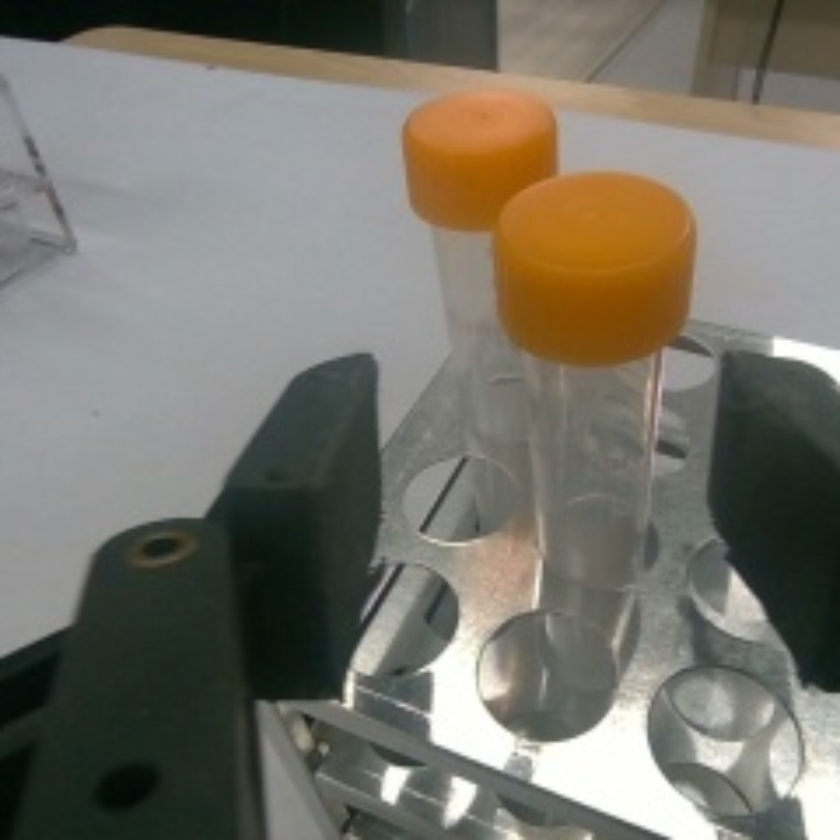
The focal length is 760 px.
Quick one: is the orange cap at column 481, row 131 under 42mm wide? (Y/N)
Y
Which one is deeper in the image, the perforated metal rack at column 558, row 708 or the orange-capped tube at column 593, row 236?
perforated metal rack
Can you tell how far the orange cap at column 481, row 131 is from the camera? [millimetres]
97
